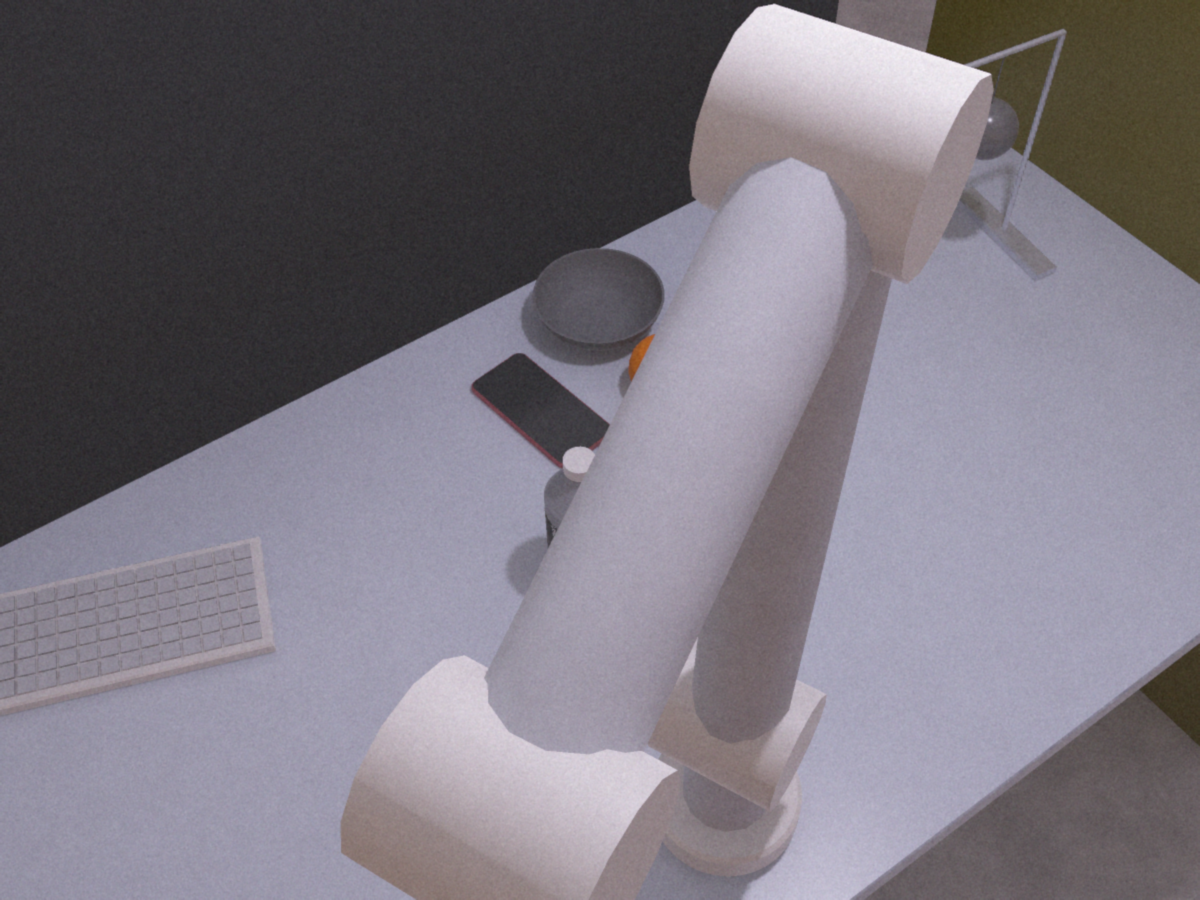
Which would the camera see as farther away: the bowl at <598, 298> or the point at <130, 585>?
The bowl at <598, 298>
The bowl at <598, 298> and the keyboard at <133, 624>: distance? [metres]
0.62 metres
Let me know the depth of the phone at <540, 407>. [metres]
1.46 metres
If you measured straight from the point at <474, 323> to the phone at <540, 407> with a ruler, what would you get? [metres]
0.16 metres
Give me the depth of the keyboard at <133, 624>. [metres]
1.29 metres
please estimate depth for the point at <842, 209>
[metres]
0.59 metres
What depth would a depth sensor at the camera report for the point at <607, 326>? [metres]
1.54 metres
